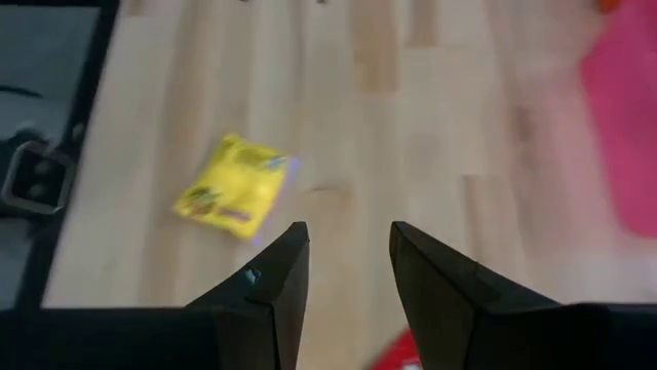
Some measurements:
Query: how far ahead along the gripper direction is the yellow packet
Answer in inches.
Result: About 5.3 inches.
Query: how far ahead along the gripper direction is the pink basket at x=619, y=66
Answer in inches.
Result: About 6.6 inches.
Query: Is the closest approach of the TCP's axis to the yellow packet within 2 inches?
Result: No.
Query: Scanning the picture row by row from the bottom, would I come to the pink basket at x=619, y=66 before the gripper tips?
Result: No.
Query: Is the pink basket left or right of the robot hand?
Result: Right.
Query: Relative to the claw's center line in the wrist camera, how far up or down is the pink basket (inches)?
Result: Up: 2.0 inches.
